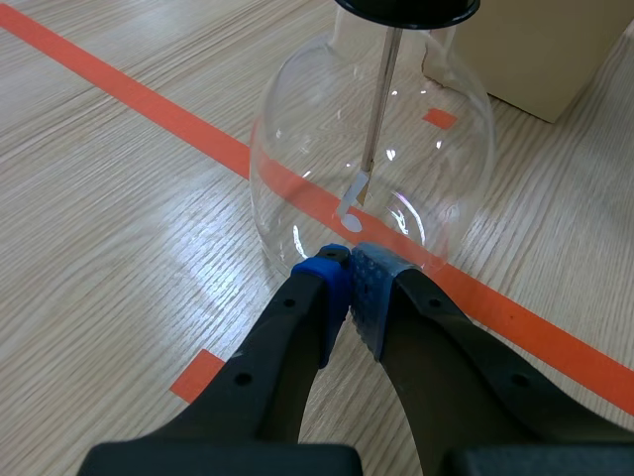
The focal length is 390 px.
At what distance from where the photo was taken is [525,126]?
0.849 feet

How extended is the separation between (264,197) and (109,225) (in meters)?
0.08

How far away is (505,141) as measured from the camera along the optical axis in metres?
0.25

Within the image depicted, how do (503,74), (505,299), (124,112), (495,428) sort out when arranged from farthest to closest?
(503,74) > (124,112) > (505,299) > (495,428)

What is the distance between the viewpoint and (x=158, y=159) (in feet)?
0.71

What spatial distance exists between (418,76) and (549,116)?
8.04 inches

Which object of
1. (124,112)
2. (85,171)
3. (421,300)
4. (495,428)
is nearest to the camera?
(495,428)

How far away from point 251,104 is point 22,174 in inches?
5.22

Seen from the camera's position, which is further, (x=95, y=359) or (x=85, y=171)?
(x=85, y=171)

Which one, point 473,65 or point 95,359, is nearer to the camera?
point 95,359

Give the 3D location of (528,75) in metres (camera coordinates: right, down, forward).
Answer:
(0.134, -0.110, 0.248)

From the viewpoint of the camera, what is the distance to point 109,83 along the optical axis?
249mm

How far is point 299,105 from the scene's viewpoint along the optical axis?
122 mm

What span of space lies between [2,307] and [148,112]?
5.25 inches

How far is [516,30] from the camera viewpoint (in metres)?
0.23

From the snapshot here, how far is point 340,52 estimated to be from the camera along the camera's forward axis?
107 mm

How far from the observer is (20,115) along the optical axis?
0.746 ft

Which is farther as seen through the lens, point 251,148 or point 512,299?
point 251,148

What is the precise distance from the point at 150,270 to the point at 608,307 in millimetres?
218

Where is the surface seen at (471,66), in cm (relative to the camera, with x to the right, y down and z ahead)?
(10.4, -12.3, 26.5)

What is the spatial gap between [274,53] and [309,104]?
0.628 ft

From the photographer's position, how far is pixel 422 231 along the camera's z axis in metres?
0.20

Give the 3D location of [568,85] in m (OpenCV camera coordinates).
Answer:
(0.154, -0.100, 0.240)
